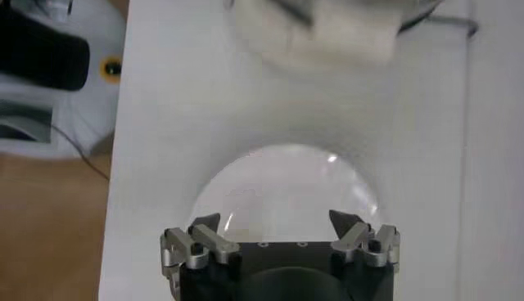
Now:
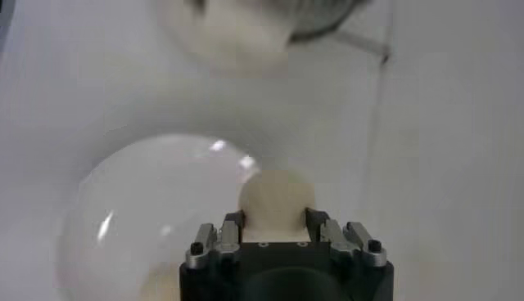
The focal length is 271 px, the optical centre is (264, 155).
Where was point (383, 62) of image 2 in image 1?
[470, 35]
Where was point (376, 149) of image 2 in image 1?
[472, 133]
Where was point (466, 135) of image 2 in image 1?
out of view
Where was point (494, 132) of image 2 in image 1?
out of view
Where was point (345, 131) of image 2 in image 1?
[436, 119]
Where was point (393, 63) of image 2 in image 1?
[481, 36]
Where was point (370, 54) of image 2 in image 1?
[453, 31]
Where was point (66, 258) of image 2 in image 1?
hidden
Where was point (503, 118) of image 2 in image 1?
out of view
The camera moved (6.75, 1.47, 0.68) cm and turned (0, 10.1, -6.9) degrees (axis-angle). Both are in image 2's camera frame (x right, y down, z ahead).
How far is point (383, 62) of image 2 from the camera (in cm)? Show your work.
Match in image 1: (470, 35)
Lens distortion: small
Without the rotation = (470, 35) rotated by (0, -10.1, 6.9) degrees = (414, 68)
Disparity in x = 414 - 383 = 31 px
Pixels from centre = 414 - 264 = 150 px
Depth = (focal length · move right - pixels from centre · move ahead) / disparity = (271 · 6.75 - 150 · 0.68) / 31 = (1829.25 - 102) / 31 = 1727.25 / 31 = 55.7 cm
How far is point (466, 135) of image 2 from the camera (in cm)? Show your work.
Match in image 1: out of view, so can't triangulate
Depth by eye ≈ 64.7 cm
